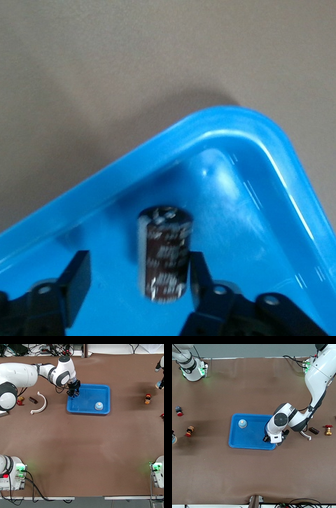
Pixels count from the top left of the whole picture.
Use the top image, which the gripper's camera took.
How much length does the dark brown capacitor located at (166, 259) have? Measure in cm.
5.2
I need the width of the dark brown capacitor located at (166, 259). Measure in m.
0.028
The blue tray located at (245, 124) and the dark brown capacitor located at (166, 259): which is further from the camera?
dark brown capacitor
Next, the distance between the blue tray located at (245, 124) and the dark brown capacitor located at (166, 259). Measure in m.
0.076
